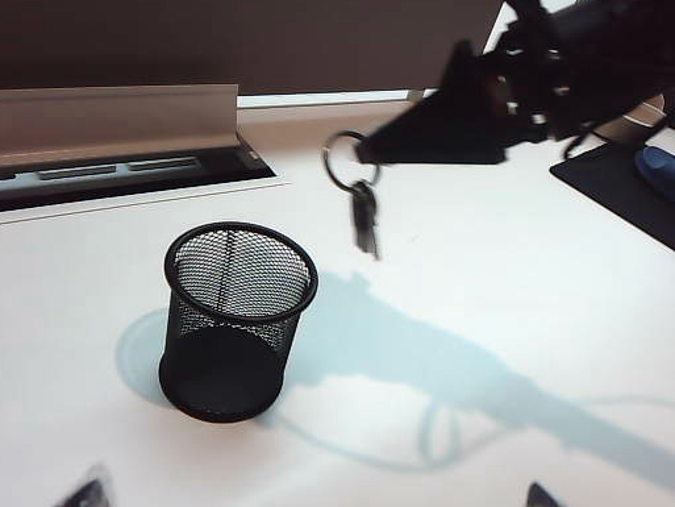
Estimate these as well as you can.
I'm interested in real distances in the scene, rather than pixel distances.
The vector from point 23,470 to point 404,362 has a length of 10.4 in.
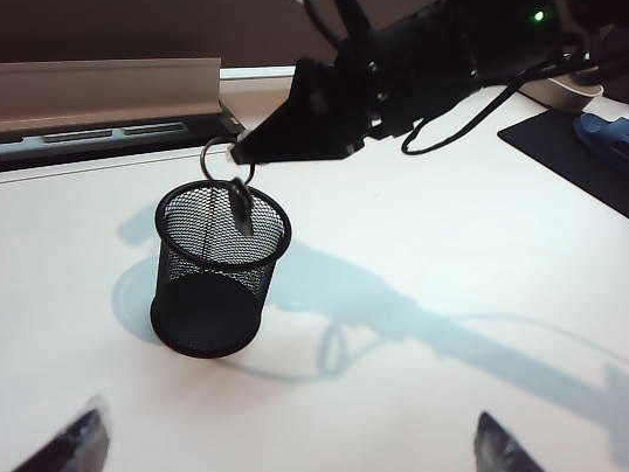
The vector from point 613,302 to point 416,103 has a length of 15.7 in.
